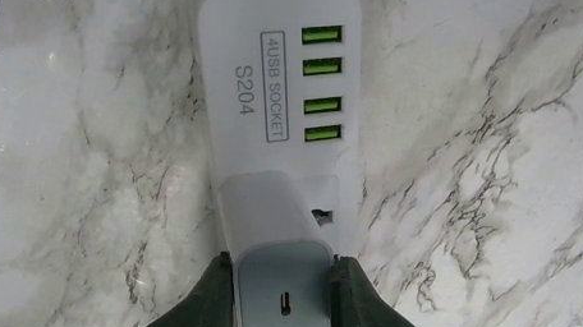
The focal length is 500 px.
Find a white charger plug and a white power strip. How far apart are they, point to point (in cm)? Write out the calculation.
White charger plug: at (281, 307), depth ≈ 13.3 cm
White power strip: at (274, 35), depth ≈ 14.6 cm
Gap in the image plane ≈ 7.7 cm
Depth gap = 14.6 − 13.3 = 1.3 cm
Distance = √(gap in the image plane² + depth gap²) = √(7.7² + 1.3²) = 7.8 cm
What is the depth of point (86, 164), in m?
0.18
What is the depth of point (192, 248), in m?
0.20
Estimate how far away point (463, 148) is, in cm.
21.9
